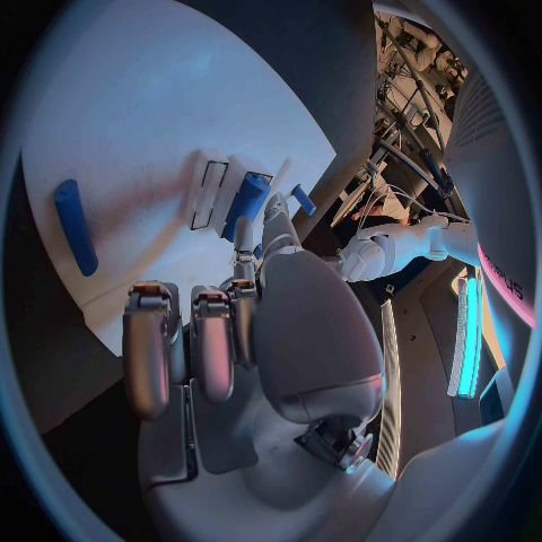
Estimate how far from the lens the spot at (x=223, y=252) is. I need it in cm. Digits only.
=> 21.9
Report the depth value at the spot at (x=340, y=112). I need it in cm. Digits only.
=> 16.1
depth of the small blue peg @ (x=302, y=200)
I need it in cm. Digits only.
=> 21.9
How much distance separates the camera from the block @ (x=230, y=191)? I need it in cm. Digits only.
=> 12.1
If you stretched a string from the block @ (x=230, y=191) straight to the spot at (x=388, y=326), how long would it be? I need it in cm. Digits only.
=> 311.4
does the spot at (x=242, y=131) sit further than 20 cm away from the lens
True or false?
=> false
